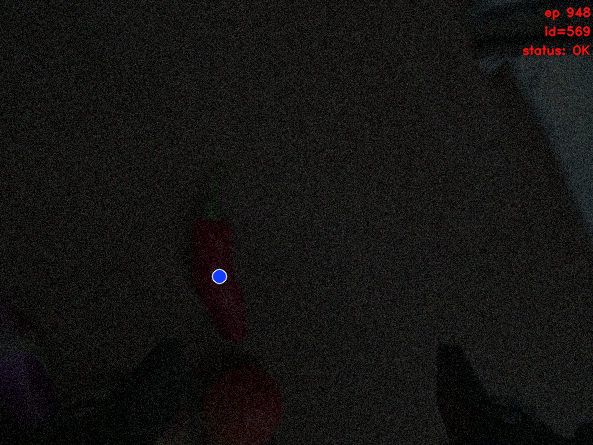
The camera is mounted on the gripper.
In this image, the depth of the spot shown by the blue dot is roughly 38 cm.
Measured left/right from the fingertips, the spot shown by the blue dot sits 10 cm left.
